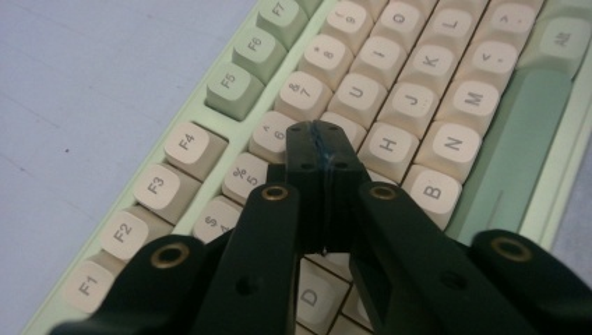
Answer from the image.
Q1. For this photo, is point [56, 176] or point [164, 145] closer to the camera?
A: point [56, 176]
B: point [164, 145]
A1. B

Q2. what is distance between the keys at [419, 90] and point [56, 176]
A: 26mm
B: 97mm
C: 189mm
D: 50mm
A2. C

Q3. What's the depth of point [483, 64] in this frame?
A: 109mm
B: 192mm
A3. A

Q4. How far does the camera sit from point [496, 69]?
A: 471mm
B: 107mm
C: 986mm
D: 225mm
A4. B

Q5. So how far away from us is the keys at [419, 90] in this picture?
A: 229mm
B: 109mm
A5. B

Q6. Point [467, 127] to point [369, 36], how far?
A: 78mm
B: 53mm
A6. B

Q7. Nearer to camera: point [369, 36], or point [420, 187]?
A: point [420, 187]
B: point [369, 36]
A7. A

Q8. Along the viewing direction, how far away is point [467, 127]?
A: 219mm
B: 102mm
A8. B

